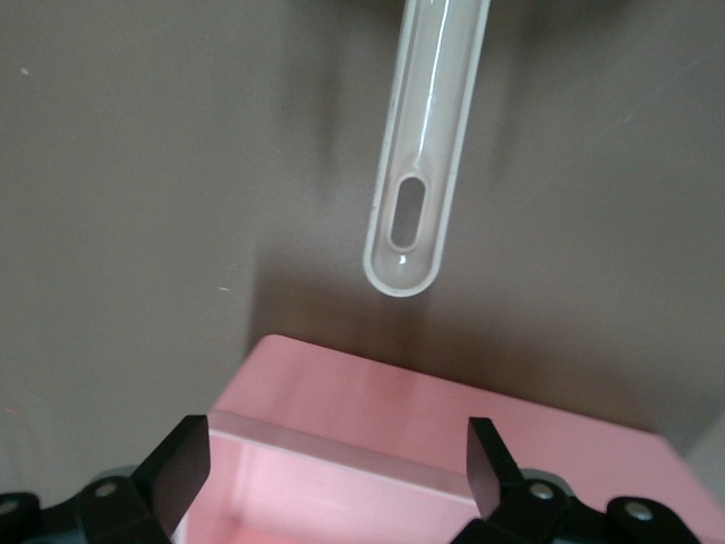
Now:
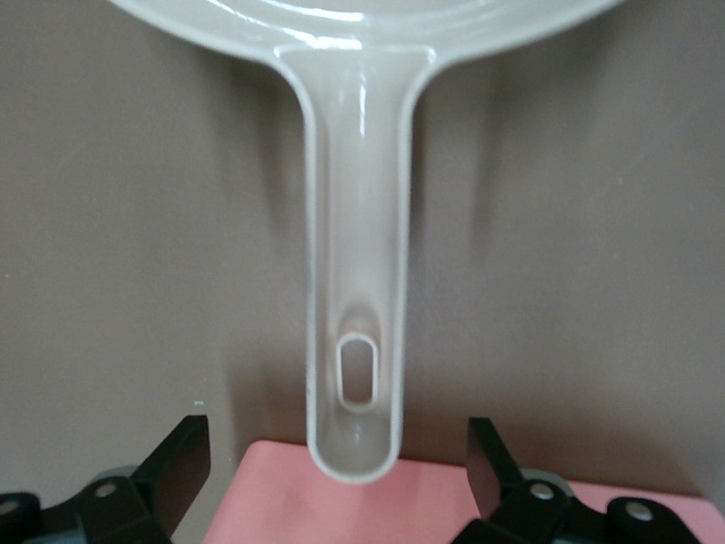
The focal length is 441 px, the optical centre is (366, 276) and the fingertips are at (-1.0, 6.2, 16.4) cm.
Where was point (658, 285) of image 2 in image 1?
[645, 219]
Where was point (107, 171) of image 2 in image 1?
[191, 46]
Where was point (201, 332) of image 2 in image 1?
[241, 217]
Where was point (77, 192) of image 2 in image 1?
[160, 62]
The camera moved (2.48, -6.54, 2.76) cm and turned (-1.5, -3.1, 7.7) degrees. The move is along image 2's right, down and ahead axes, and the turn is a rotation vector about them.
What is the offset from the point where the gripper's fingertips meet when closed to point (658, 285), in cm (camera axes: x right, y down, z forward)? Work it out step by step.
Match in image 1: (645, 219)
Lens distortion: small
Without the rotation = (645, 219) rotated by (1.5, 3.1, -7.7) degrees = (670, 165)
Parallax in y = 165 − 285 = -120 px
Pixels from centre = 165 − 276 = -111 px
Depth = (focal length × move down − pixels from centre × move ahead) ÷ parallax = (441 × (-6.54) − (-111) × 2.76) ÷ (-120) = (-2884.14 − (-306.36)) ÷ (-120) = -2577.78 ÷ (-120) = 21.5 cm
Right of the camera ≈ 14.5 cm
Down from the camera ≈ 0.4 cm
From the fingertips = (right, down, depth) − fingertips = (14.5, 0.4, 21.5) − (-1.0, 6.2, 16.4) = (15.5, -5.8, 5.1) cm
If I closed now, would that point be between the fingertips? no
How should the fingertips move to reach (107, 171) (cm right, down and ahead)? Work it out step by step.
Match in image 1: (191, 46)
Lens distortion: small
Without the rotation = (191, 46) rotated by (1.5, 3.1, -7.7) degrees = (186, 60)
Parallax in y = 60 − 171 = -111 px
Pixels from centre = 60 − 276 = -216 px
Depth = (focal length × move down − pixels from centre × move ahead) ÷ parallax = (441 × (-6.54) − (-216) × 2.76) ÷ (-111) = (-2884.14 − (-596.16)) ÷ (-111) = -2287.98 ÷ (-111) = 20.6 cm
Right of the camera ≈ -12.3 cm
Down from the camera ≈ -4.9 cm
From the fingertips = (right, down, depth) − fingertips = (-12.3, -4.9, 20.6) − (-1.0, 6.2, 16.4) = (-11.3, -11.1, 4.2) cm
If I closed now, would that point be between the fingertips? no
